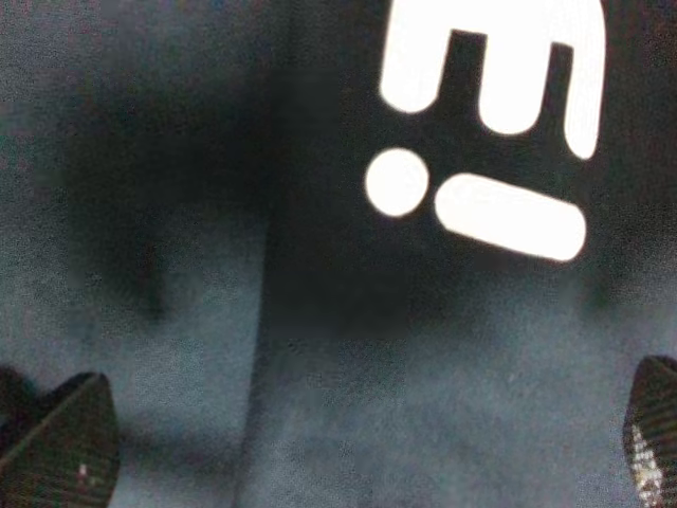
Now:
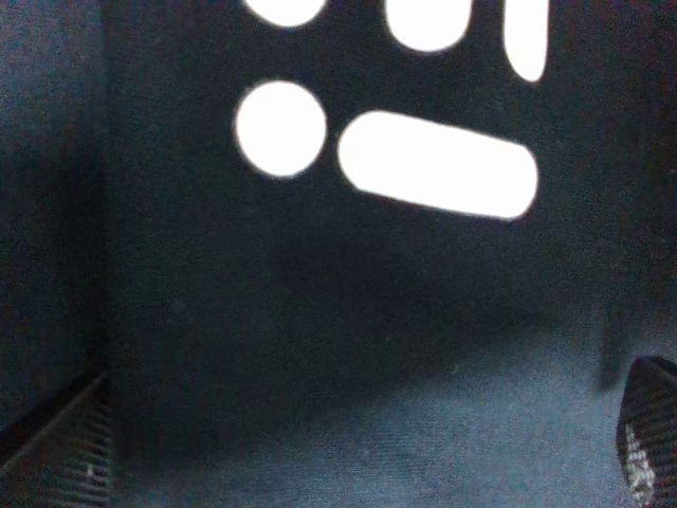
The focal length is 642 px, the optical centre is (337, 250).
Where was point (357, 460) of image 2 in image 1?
[426, 436]
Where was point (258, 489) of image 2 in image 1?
[348, 448]
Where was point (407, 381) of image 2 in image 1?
[472, 376]
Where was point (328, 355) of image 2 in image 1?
[411, 347]
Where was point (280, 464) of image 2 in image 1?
[367, 430]
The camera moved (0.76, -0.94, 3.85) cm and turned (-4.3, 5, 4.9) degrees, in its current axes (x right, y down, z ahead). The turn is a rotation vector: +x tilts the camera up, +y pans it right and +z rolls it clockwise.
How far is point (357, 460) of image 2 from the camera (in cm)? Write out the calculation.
Same point in image 1: (426, 436)
Lens distortion: small
Corrected for the turn = (426, 436) rotated by (4.3, -5, -4.9) degrees = (381, 378)
Disparity in y = 378 − 460 = -82 px
Pixels from centre = 378 − 250 = 128 px
Depth = (focal length × move down − pixels from centre × move ahead) / disparity = (642 × (-0.94) − 128 × 3.85) / (-82) = (-603.48 − 492.8) / (-82) = -1096.28 / (-82) = 13.4 cm
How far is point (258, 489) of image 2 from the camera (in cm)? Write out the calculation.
Same point in image 1: (348, 448)
Lens distortion: small
Corrected for the turn = (348, 448) rotated by (4.3, -5, -4.9) degrees = (307, 397)
Disparity in y = 397 − 489 = -92 px
Pixels from centre = 397 − 250 = 147 px
Depth = (focal length × move down − pixels from centre × move ahead) / disparity = (642 × (-0.94) − 147 × 3.85) / (-92) = (-603.48 − 565.95) / (-92) = -1169.43 / (-92) = 12.7 cm
